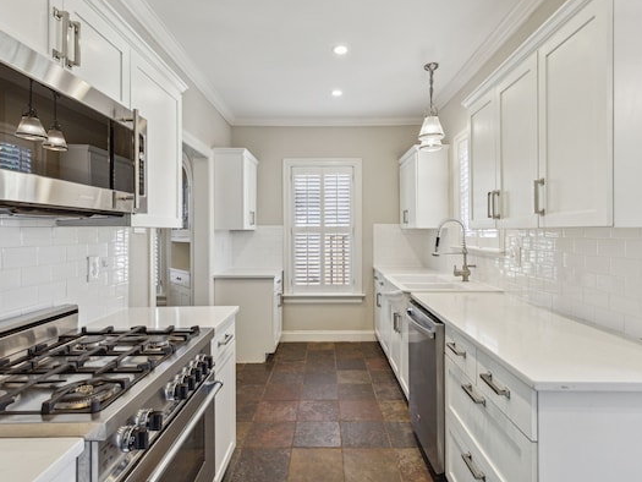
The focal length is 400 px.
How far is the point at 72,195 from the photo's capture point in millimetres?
1177

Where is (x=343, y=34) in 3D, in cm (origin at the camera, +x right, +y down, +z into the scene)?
(16, -146, 279)

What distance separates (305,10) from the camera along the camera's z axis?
248cm

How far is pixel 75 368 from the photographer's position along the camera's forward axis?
1.29 meters

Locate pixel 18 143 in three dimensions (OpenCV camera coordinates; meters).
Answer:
(-0.76, -0.24, 1.00)

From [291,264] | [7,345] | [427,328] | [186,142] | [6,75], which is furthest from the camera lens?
[291,264]

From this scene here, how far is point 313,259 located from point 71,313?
3332 millimetres

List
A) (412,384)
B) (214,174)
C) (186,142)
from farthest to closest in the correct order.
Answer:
(214,174) → (186,142) → (412,384)

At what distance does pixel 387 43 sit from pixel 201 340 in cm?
246

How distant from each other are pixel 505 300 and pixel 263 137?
11.4ft

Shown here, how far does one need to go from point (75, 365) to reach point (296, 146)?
395 centimetres

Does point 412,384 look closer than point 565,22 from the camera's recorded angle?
No

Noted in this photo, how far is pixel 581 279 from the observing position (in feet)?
6.29

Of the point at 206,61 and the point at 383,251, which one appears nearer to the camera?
the point at 206,61

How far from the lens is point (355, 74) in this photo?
3.48 m

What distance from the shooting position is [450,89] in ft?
12.5

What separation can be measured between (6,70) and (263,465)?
228 centimetres

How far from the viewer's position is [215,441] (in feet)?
6.49

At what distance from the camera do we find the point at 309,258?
4.95 meters

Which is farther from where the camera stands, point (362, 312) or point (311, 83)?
point (362, 312)

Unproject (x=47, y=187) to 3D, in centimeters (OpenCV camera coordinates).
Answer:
(-73, -14, 107)

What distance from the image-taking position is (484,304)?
236 centimetres

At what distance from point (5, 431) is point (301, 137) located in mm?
4341
